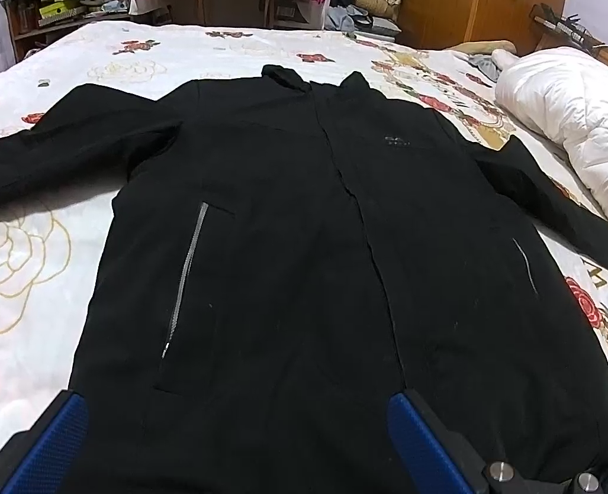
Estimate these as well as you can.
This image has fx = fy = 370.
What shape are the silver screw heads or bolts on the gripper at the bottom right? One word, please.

Round

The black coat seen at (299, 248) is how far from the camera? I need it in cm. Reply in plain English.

Roughly 28.9 centimeters from the viewpoint.

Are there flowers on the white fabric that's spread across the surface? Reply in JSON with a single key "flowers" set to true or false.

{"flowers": true}

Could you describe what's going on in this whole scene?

A black zip-up jacket is laid out flat with its sleeves spread on a white cloth decorated with red and gold flowers. A puffy white bundle of bedding sits on the right, and wooden furniture and assorted clutter fill the background. Two blue-padded gripper fingers reach in from the bottom edge.

